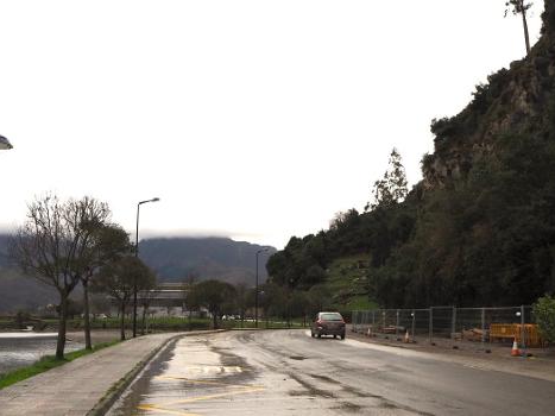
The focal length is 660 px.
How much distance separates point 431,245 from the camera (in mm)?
48874

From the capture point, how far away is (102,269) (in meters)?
39.5

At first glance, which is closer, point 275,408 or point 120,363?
point 275,408

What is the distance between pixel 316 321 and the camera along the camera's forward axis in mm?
45262

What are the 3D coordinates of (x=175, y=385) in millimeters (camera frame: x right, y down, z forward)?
(-2543, 4425, 16390)

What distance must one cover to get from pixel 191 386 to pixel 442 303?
1405 inches

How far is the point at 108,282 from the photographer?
47099 mm

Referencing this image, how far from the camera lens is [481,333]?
31222 mm

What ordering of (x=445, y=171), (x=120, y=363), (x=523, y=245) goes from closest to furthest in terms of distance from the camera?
(x=120, y=363) → (x=523, y=245) → (x=445, y=171)

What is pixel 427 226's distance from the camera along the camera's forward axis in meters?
53.6

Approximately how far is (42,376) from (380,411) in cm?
1095

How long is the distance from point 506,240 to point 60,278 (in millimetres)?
23864

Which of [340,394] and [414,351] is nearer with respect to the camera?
[340,394]

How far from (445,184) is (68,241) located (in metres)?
47.9

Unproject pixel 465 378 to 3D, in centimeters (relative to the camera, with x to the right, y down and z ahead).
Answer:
(494, 448, 1713)

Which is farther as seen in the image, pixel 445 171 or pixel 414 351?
pixel 445 171

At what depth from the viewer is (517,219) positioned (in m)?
36.7

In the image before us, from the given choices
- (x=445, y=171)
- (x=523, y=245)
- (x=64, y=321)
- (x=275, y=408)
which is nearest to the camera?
(x=275, y=408)

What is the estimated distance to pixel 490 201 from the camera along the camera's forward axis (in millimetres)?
40366

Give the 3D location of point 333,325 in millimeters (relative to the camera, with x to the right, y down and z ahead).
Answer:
(3747, 7845, 43864)

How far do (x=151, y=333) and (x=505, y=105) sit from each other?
41169mm

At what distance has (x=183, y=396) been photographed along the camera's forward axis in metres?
14.1

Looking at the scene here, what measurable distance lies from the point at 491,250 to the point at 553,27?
25541mm
